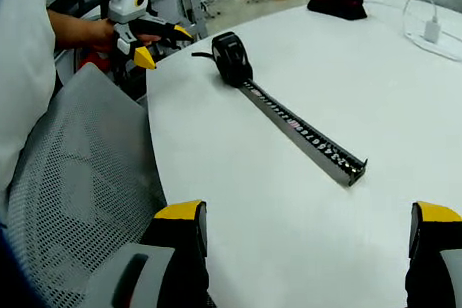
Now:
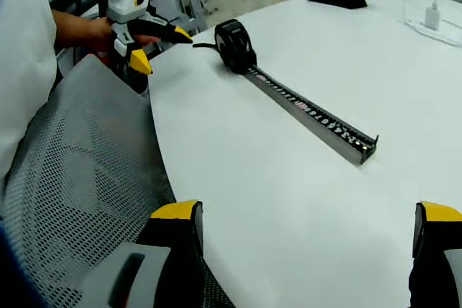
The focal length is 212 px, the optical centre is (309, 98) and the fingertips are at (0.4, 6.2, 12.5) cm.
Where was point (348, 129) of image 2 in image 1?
[338, 150]
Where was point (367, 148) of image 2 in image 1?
[356, 171]
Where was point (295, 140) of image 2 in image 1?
[286, 157]
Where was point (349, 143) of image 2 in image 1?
[338, 165]
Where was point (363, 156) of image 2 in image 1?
[351, 179]
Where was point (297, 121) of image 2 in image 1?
[289, 139]
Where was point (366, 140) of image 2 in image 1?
[356, 162]
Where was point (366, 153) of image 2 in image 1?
[354, 176]
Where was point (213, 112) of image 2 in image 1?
[208, 124]
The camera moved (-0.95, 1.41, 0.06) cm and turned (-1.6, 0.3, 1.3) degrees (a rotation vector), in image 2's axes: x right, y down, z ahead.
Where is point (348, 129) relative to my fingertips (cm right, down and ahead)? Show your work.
In image 1: (338, 150)
Lens distortion: too large to triangulate
Depth ≈ 20.9 cm
Right of the camera = (x − centre x) × depth ÷ focal length = (348 − 309) × 20.9 ÷ 212 = 3.8 cm
Down from the camera = (y − centre y) × depth ÷ focal length = (129 − 98) × 20.9 ÷ 212 = 3.1 cm
From the fingertips = (right, down, depth) − fingertips = (3.8, 3.1, 20.9) − (0.4, 6.2, 12.5) = (3.4, -3.1, 8.4) cm
Between the fingers? no
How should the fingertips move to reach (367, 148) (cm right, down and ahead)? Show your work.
In image 1: (356, 171)
Lens distortion: too large to triangulate
Depth ≈ 18.4 cm
Right of the camera ≈ 5.3 cm
Down from the camera ≈ 4.5 cm
From the fingertips = (right, down, depth) − fingertips = (5.3, 4.5, 18.4) − (0.4, 6.2, 12.5) = (4.9, -1.7, 5.9) cm
Between the fingers? no
